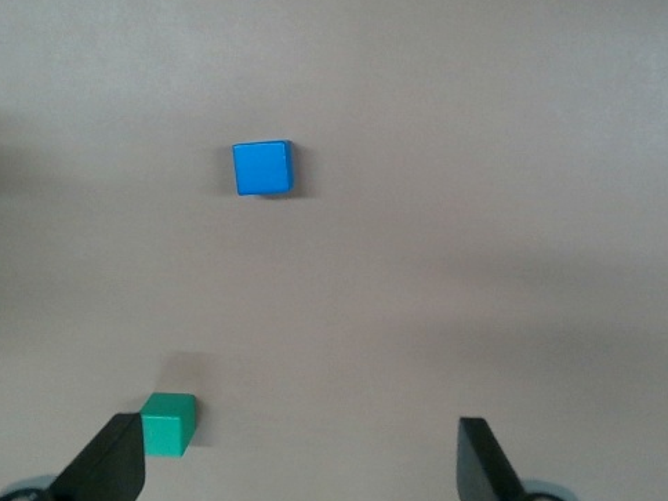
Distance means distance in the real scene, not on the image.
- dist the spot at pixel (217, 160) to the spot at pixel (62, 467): 41.7 centimetres.
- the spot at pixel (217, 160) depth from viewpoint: 55.5 centimetres.
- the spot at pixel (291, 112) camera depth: 54.1 centimetres.
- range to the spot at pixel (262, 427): 62.2 centimetres.
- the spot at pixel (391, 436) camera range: 61.8 centimetres.
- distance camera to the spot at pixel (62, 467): 64.5 centimetres.
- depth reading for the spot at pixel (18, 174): 56.7 centimetres.
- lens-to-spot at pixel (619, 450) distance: 61.1 centimetres.
